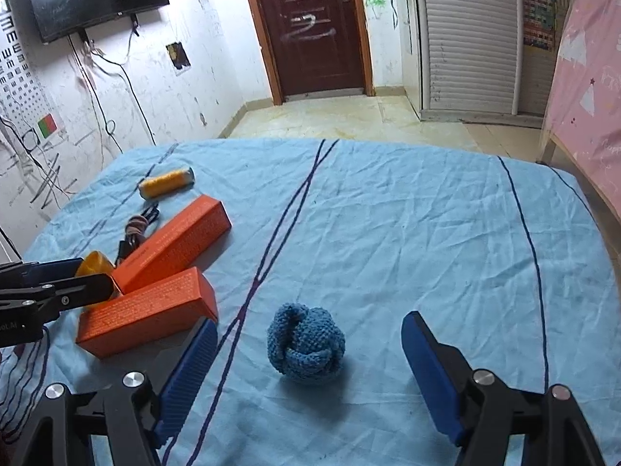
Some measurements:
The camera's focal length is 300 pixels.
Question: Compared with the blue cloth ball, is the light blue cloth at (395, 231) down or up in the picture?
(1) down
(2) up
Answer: (2)

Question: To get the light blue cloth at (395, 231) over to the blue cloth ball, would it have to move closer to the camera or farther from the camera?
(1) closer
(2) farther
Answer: (1)

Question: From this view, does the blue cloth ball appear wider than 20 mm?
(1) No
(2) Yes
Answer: (2)

